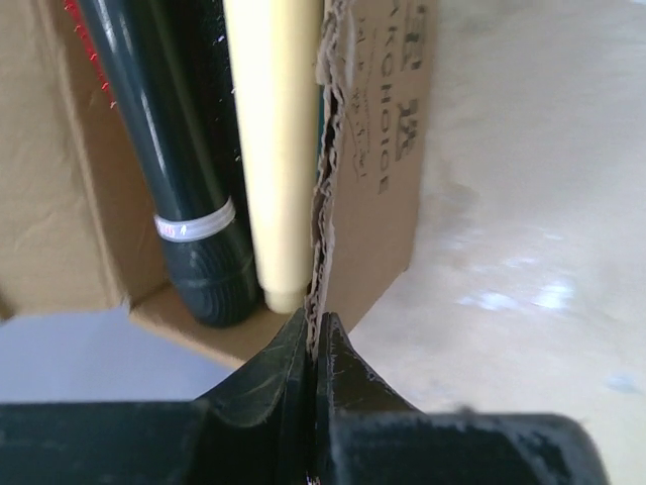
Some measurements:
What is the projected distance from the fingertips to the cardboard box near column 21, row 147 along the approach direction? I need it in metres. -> about 0.085 m
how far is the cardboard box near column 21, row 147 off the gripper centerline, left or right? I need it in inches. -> 5.5 in left
